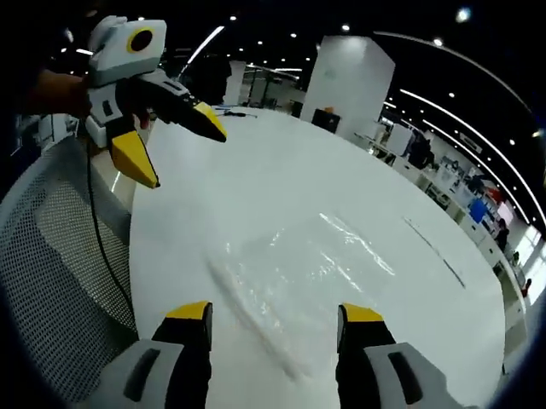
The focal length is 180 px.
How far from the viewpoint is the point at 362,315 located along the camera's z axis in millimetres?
83

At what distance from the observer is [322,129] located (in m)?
1.229

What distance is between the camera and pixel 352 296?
201 millimetres

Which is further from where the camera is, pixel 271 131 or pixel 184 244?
pixel 271 131

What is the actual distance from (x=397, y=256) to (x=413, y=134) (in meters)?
2.303

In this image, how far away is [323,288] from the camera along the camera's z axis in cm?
20.4

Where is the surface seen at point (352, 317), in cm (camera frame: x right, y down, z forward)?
(4.5, 5.6, 8.3)

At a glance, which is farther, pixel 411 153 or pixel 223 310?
pixel 411 153

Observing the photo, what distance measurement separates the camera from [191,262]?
0.190 metres

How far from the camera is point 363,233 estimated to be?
12.22 inches

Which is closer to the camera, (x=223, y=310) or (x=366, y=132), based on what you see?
(x=223, y=310)

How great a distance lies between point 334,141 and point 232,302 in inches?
40.24

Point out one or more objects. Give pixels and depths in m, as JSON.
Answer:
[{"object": "white pillar", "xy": [345, 81], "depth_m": 1.942}]

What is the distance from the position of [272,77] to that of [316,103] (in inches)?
103.29

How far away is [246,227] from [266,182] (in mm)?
146

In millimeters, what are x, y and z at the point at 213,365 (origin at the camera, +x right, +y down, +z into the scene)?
(-51, 130, 112)

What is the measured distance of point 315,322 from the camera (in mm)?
167

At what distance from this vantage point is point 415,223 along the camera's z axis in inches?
16.19
